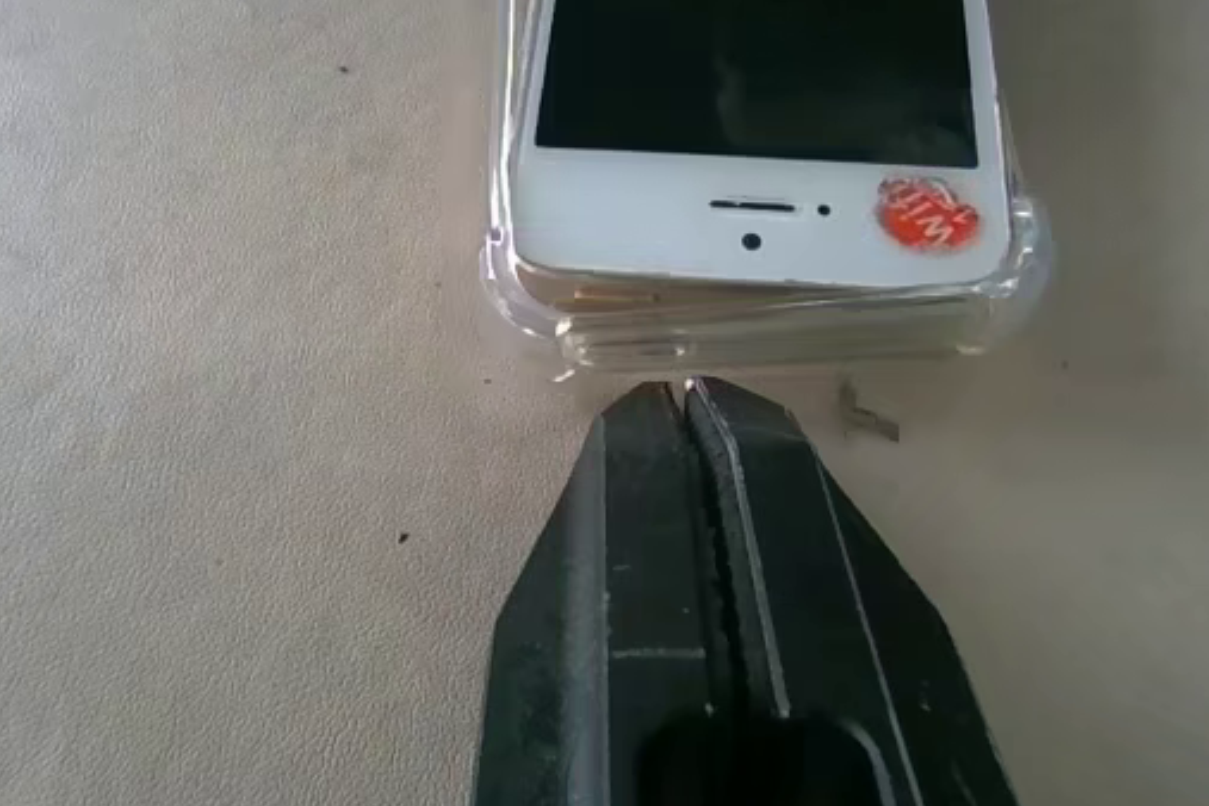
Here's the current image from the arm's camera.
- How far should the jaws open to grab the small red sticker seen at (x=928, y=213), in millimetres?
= 11
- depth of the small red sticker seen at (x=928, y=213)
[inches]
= 4.0
